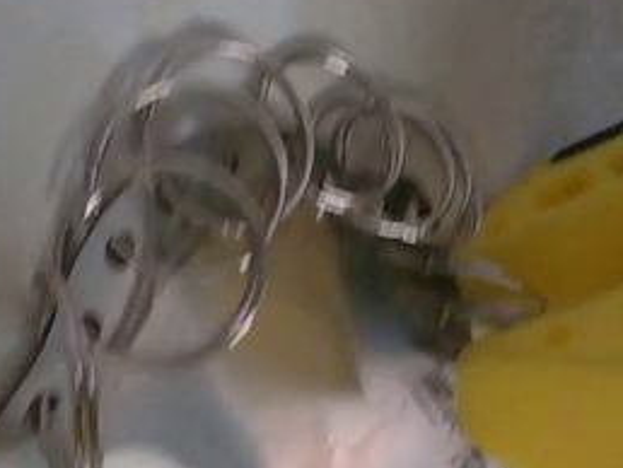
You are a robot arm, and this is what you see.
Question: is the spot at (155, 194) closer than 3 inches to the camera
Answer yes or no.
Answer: no

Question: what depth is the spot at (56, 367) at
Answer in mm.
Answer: ~103 millimetres

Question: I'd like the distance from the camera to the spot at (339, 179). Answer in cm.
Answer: ~14.3 centimetres

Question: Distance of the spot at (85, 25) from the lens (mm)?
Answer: ~103 millimetres

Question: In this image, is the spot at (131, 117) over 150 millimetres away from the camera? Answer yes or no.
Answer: no

